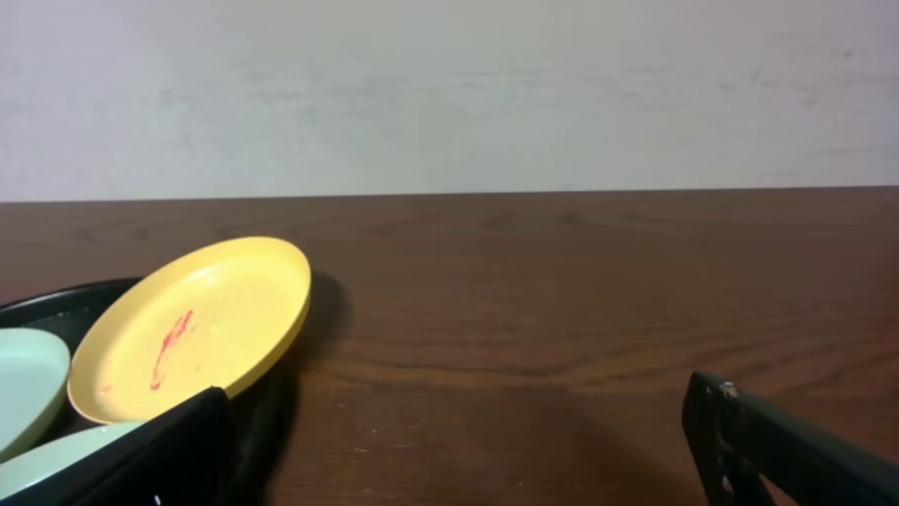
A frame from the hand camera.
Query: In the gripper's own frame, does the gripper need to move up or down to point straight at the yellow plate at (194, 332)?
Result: Down.
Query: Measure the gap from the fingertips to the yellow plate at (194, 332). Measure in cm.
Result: Around 33.1 cm.
